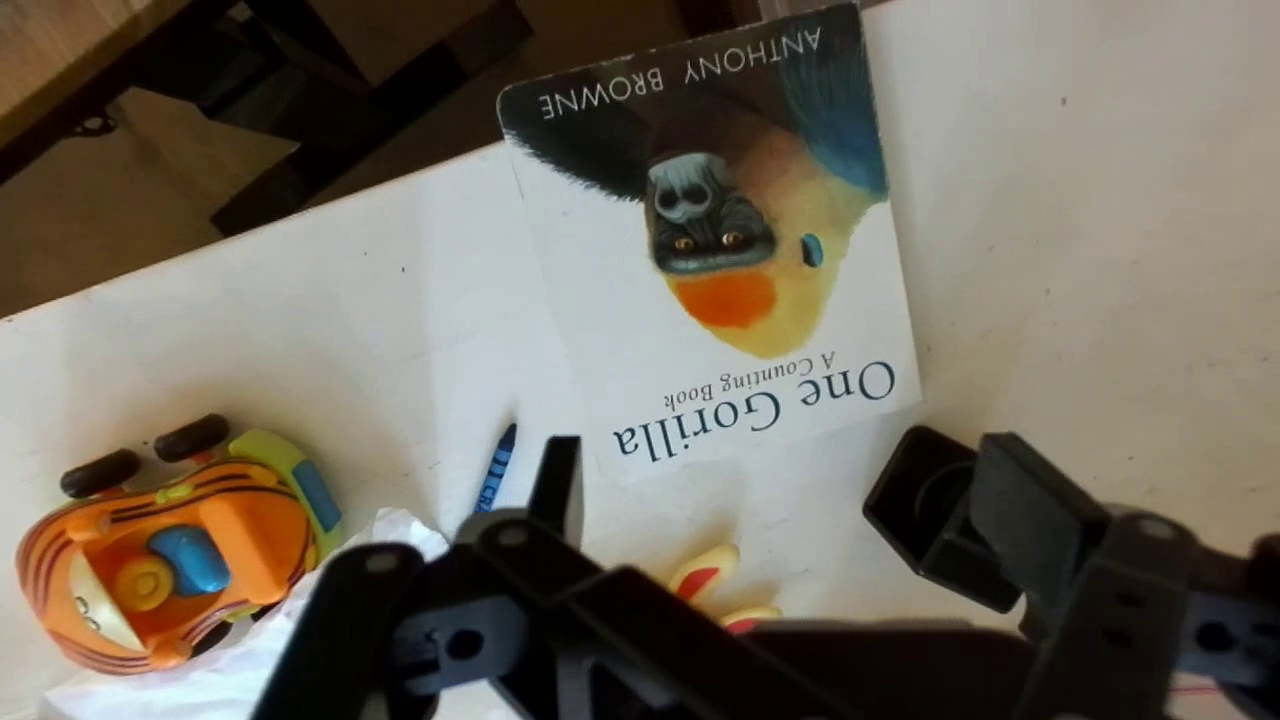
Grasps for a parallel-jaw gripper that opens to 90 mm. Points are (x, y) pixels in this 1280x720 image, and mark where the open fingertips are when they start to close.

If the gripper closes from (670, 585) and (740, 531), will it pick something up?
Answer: Yes

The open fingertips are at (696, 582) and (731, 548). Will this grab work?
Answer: No

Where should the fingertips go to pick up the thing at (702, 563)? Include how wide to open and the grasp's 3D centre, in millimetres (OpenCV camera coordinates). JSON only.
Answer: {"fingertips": [[644, 599], [771, 524]], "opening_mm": 74, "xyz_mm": [30, 98, 365]}

